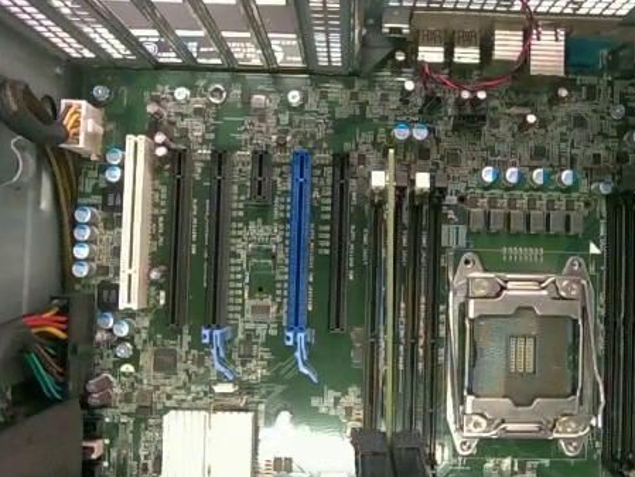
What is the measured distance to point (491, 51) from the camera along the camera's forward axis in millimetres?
269

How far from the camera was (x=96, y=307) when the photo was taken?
0.959 ft

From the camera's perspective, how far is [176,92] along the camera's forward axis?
0.972 ft

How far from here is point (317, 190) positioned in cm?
29.2

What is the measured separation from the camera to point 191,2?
22.0cm

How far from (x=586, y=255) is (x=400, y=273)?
3.89 inches

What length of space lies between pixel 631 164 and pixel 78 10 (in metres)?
0.27

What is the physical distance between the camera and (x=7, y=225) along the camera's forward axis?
0.836 feet

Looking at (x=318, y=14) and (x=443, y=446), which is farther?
(x=443, y=446)

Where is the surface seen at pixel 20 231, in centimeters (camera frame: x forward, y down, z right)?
(26.4, -0.3, -13.5)

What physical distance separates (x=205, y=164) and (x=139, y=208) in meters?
0.04

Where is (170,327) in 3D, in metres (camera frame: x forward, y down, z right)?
(0.292, 0.046, -0.075)

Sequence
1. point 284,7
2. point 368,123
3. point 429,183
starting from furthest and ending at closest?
point 368,123 → point 429,183 → point 284,7

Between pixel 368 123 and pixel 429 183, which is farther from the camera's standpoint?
pixel 368 123

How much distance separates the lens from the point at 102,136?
0.30 metres

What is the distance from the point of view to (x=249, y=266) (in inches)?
11.51

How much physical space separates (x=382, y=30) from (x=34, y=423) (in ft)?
0.76

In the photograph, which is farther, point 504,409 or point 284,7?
point 504,409

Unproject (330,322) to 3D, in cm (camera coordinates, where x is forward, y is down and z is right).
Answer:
(28.1, 4.2, 0.7)

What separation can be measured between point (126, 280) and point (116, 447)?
3.45 inches

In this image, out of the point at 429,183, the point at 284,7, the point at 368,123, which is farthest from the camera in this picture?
the point at 368,123

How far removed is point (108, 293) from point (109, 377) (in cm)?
4.3

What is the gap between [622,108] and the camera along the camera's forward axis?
0.28m
